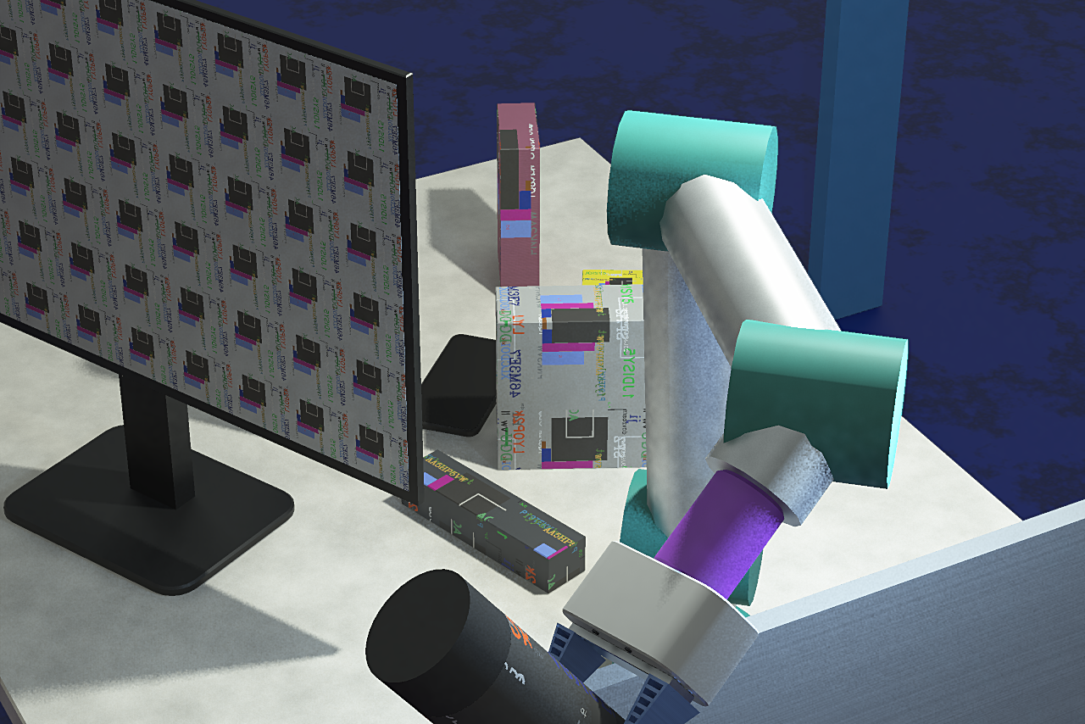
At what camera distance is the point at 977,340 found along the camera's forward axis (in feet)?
13.492

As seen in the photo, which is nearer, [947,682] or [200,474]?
[947,682]

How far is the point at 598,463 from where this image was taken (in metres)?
2.349

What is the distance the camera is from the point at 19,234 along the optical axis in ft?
7.275

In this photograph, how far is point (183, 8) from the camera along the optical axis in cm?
196.4

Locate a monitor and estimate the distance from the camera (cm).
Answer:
(207, 266), 208.6 cm

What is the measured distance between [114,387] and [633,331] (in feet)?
1.723

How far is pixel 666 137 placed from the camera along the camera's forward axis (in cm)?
175.2

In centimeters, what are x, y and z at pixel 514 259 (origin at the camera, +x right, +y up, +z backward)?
(-2.7, 10.2, -257.1)

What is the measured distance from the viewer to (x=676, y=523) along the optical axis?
197.9 cm

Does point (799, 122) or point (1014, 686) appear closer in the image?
point (1014, 686)

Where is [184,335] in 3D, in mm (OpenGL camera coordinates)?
(-297, 22, -2144)

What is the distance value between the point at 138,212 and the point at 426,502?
1.228 ft

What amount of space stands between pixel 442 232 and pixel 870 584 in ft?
2.908

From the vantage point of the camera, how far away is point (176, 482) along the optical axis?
2268mm

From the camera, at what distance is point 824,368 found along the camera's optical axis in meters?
1.590

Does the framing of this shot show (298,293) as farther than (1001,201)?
No

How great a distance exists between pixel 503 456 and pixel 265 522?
22.7 centimetres
